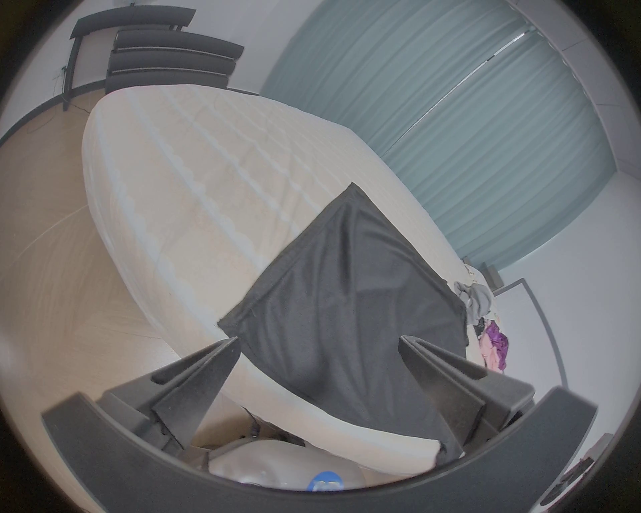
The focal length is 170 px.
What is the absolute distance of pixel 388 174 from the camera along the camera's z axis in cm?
94.5

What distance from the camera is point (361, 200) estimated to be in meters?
0.389

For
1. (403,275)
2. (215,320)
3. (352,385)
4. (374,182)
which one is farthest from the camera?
(374,182)

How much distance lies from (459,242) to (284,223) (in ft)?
6.217

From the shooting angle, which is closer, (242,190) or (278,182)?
(242,190)

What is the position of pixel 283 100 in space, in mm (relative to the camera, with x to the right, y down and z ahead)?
(-404, -1742, 1492)

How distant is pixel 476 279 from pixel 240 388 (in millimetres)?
1637

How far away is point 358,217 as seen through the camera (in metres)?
0.334

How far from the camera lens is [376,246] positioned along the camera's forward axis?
32.6 cm

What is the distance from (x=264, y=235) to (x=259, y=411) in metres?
0.182

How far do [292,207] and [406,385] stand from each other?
30.7cm

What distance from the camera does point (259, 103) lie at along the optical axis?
410 mm

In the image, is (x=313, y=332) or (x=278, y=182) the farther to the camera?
(x=278, y=182)

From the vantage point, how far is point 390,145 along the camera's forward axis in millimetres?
1322

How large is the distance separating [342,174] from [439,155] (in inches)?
54.20

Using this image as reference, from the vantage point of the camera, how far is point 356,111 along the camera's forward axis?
128.6 cm

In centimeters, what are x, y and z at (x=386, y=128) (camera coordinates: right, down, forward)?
(59.7, -113.9, 125.5)

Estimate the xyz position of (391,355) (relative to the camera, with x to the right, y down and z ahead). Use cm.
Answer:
(10.0, 13.7, 20.9)

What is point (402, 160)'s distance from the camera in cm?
134.2

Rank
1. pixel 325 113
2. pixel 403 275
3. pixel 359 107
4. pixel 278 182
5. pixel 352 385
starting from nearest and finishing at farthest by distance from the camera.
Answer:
pixel 352 385 → pixel 278 182 → pixel 403 275 → pixel 359 107 → pixel 325 113

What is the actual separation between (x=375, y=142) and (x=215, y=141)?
1.587 m

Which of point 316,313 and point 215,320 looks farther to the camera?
point 316,313

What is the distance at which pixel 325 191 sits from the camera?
330 millimetres
